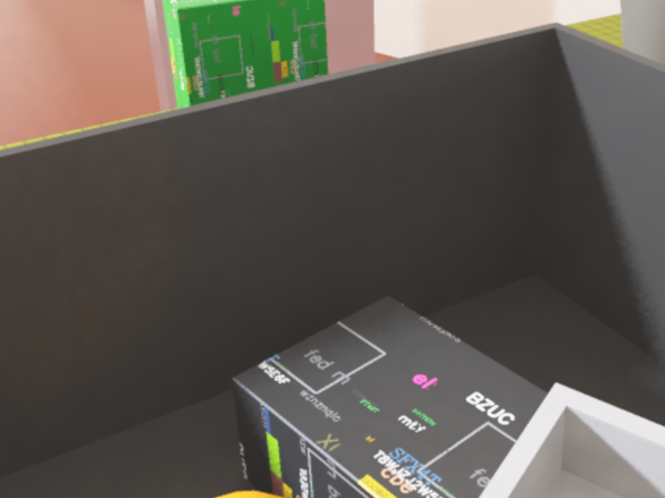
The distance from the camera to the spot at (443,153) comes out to 52 cm.
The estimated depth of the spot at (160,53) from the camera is 191 cm.
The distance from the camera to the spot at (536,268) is 61 cm.
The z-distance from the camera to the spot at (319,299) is 53 cm.
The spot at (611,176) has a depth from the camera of 52 cm.
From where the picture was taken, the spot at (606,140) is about 51 cm away.
